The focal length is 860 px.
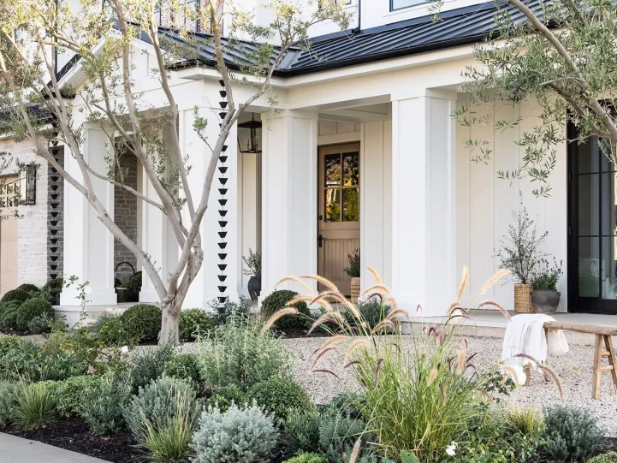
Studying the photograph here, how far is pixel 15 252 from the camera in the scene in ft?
59.5

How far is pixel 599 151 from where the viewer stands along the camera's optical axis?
12.4 metres

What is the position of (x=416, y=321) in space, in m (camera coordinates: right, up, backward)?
(1.44, -1.20, -11.56)

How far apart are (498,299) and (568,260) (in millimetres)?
1291

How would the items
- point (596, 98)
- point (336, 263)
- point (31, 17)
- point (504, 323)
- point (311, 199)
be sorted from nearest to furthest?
point (596, 98), point (31, 17), point (504, 323), point (311, 199), point (336, 263)

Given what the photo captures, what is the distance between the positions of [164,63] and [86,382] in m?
4.76

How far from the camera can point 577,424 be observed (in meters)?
5.45

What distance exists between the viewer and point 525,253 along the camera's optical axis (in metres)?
12.7

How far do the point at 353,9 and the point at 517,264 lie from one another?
5642 mm

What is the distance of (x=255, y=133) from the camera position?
14502 millimetres

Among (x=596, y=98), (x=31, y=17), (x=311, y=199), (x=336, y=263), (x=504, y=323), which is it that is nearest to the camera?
(x=596, y=98)

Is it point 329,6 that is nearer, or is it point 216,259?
point 329,6

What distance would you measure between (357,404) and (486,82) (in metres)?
2.04

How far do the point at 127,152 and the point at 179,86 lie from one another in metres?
5.46

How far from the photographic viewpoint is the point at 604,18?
4.47m

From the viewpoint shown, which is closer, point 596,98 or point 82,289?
point 596,98

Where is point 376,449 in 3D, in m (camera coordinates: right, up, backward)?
(0.40, -1.28, -5.04)

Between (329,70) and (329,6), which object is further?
(329,70)

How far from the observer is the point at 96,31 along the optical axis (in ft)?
32.1

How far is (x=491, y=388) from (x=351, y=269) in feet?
30.9

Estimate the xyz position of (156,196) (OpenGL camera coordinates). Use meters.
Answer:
(-2.98, 0.69, -16.68)

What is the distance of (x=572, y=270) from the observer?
1270 cm

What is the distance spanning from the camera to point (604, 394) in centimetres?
763
